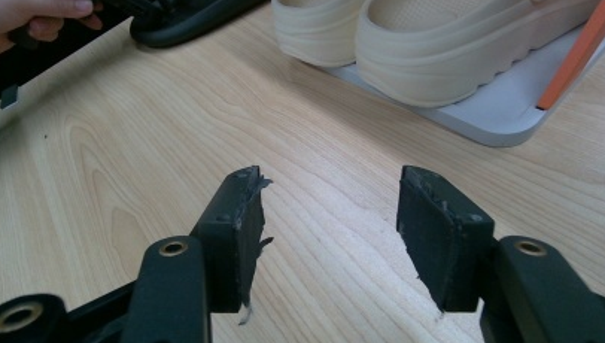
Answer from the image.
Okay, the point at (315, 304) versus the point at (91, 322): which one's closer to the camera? The point at (91, 322).
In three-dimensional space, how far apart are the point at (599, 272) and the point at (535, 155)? 6.9 cm.
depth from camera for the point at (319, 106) 25.9 cm.
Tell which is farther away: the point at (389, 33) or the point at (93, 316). The point at (389, 33).
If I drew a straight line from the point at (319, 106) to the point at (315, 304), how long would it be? 15.1 cm.
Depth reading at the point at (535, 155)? 18.8 cm.
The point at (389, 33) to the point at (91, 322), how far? 18.8 cm.
